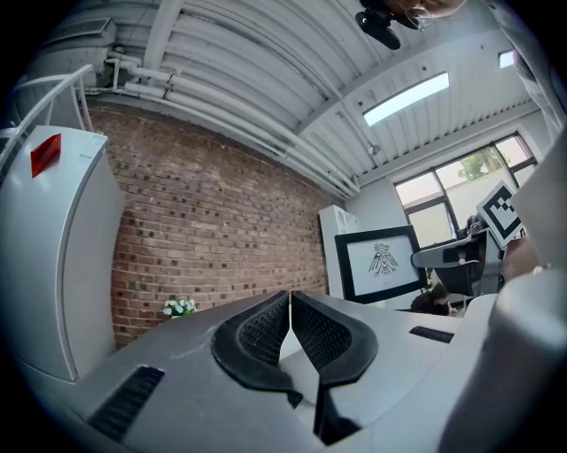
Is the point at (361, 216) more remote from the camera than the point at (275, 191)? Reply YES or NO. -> YES
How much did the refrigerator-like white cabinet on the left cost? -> Can't tell from the photo.
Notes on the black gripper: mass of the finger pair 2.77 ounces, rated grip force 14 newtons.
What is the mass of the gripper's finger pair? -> 2.77 ounces
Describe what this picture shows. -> A wide-angle view from behind a black two-fingered gripper shows a room with a brick wall, a white corrugated ceiling with pipes, a tall pale cabinet, and windows on the right.
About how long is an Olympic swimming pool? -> An Olympic swimming pool is 50 metres long.
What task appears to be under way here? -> It isn't clear, as the gripper doesn't seem to be holding or handling anything.
